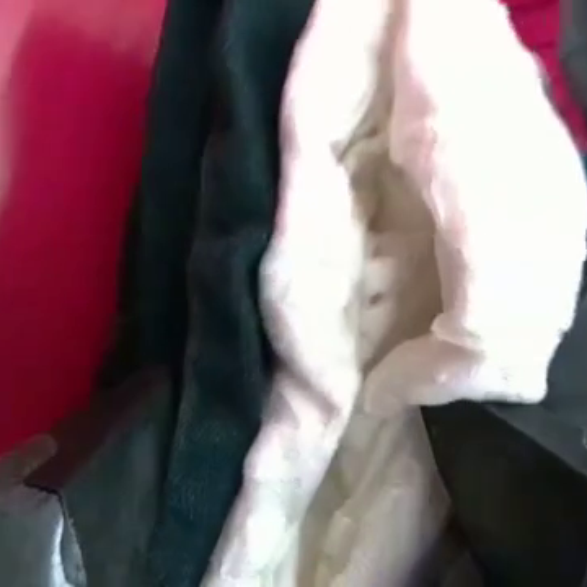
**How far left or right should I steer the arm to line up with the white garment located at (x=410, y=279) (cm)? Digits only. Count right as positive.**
2.0

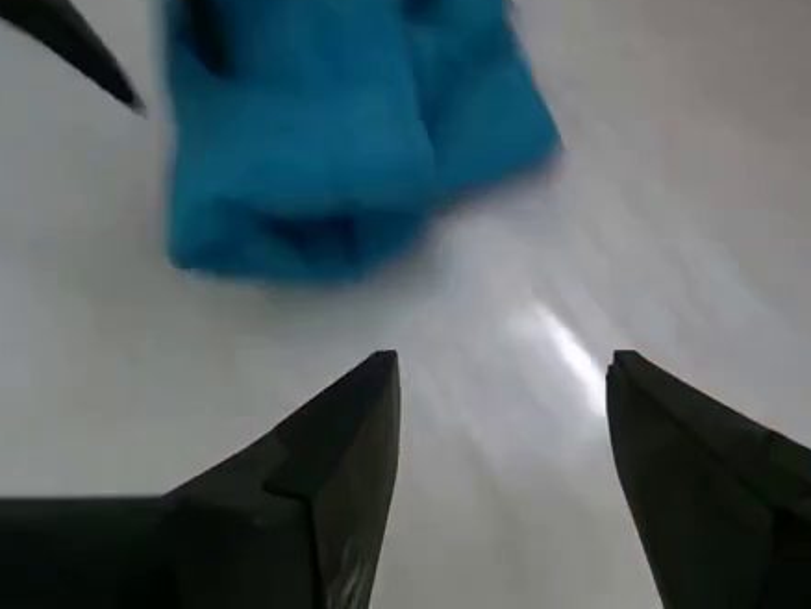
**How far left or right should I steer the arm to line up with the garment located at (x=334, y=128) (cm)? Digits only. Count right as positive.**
-5.3

